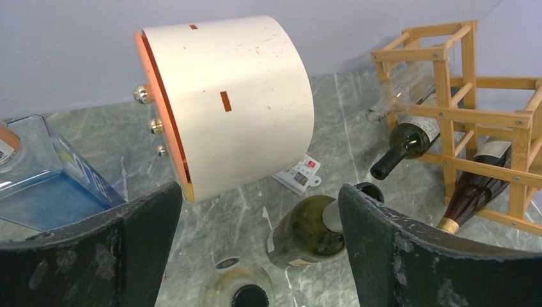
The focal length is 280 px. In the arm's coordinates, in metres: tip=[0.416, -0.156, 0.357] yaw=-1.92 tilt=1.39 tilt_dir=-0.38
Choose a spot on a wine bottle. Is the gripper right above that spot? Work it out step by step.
Wine bottle: at (305, 240)
Spot straight below the gripper: (224, 265)
Error right in the image ≈ 0.075 m
Error up in the image ≈ 0.006 m
Image right, in the arm's axes = (cos(yaw), sin(yaw)) = (cos(-1.92), sin(-1.92)) = (-0.342, -0.940)
Image up, in the arm's axes = (-sin(yaw), cos(yaw)) = (0.940, -0.342)
Move = error right * image right + error up * image up = 0.075 * (-0.342, -0.940) + 0.006 * (0.940, -0.342) = (-0.020, -0.073) m
Goal = tip + move = (0.416, -0.156) + (-0.020, -0.073) = (0.396, -0.229) m
Length of the move = sqrt((-0.020)^2 + (-0.073)^2) = 0.076 m
Lined up (within 0.02 m)? 0.076 >= 0.02, so no
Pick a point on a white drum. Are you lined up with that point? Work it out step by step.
White drum: at (228, 87)
Spot straight below the gripper: (224, 265)
Error right in the image ≈ -0.022 m
Error up in the image ≈ 0.149 m
Image right, in the arm's axes = (cos(yaw), sin(yaw)) = (cos(-1.92), sin(-1.92)) = (-0.342, -0.940)
Image up, in the arm's axes = (-sin(yaw), cos(yaw)) = (0.940, -0.342)
Move = error right * image right + error up * image up = -0.022 * (-0.342, -0.940) + 0.149 * (0.940, -0.342) = (0.148, -0.030) m
Goal = tip + move = (0.416, -0.156) + (0.148, -0.030) = (0.564, -0.186) m
Length of the move = sqrt(0.148^2 + (-0.030)^2) = 0.151 m
Lined up (within 0.02 m)? 0.151 >= 0.02, so no
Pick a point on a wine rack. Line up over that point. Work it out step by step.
Wine rack: at (516, 126)
Spot straight below the gripper: (224, 265)
Error right in the image ≈ 0.393 m
Error up in the image ≈ 0.175 m
Image right, in the arm's axes = (cos(yaw), sin(yaw)) = (cos(-1.92), sin(-1.92)) = (-0.342, -0.940)
Image up, in the arm's axes = (-sin(yaw), cos(yaw)) = (0.940, -0.342)
Move = error right * image right + error up * image up = 0.393 * (-0.342, -0.940) + 0.175 * (0.940, -0.342) = (0.030, -0.429) m
Goal = tip + move = (0.416, -0.156) + (0.030, -0.429) = (0.446, -0.585) m
Length of the move = sqrt(0.030^2 + (-0.429)^2) = 0.430 m
Lined up to begin with (within 0.02 m)? 0.430 >= 0.02, so no
